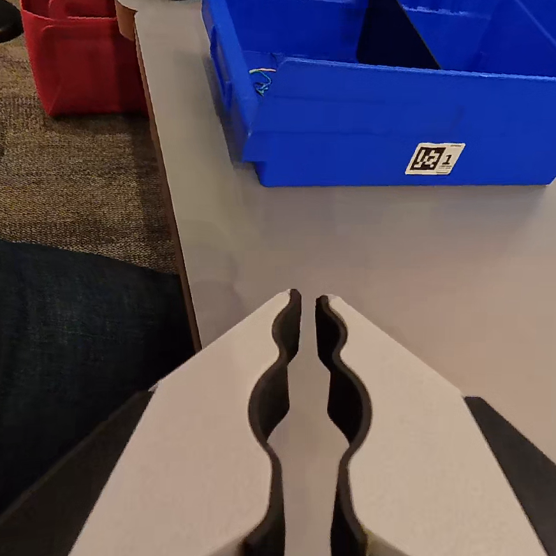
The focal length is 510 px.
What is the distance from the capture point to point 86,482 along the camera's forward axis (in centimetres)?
7.5

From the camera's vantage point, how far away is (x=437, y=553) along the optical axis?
6.2cm

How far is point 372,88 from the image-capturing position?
1.115ft

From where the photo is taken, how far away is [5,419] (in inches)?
11.15

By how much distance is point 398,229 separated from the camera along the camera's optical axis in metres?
0.39

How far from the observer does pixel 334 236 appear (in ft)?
1.24

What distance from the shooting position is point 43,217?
127.0cm

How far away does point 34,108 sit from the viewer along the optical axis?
152.4 cm

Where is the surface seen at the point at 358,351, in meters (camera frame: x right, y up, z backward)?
(0.017, -0.016, -0.105)

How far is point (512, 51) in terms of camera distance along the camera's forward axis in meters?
0.51
